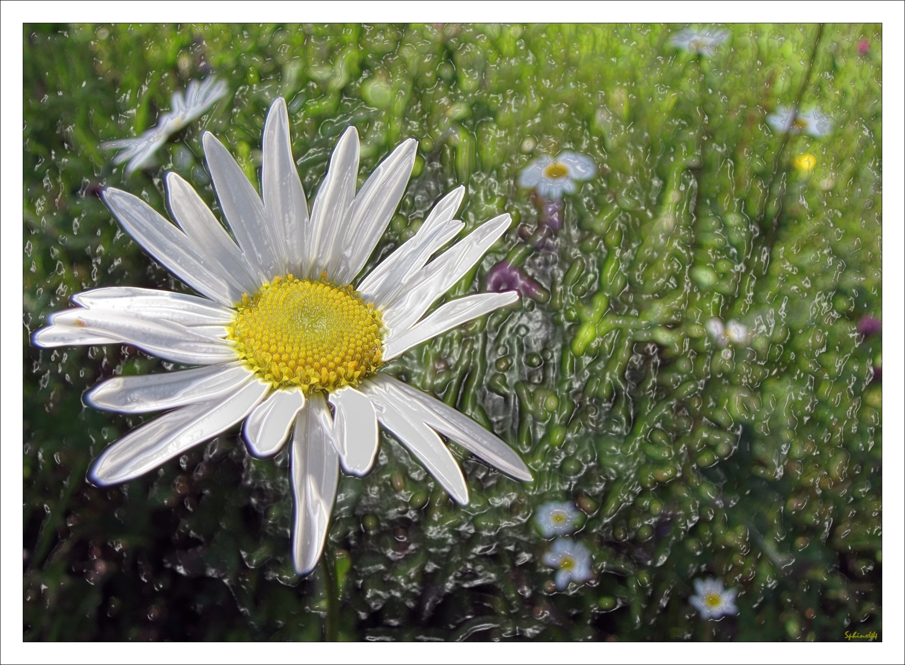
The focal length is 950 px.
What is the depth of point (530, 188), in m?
0.111
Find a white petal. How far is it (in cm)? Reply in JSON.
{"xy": [151, 336], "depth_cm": 9.3}
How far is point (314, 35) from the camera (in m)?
0.109
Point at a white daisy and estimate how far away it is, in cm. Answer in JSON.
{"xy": [287, 323], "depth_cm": 9.9}
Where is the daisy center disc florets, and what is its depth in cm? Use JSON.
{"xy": [307, 334], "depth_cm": 9.8}
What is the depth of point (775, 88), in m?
0.111
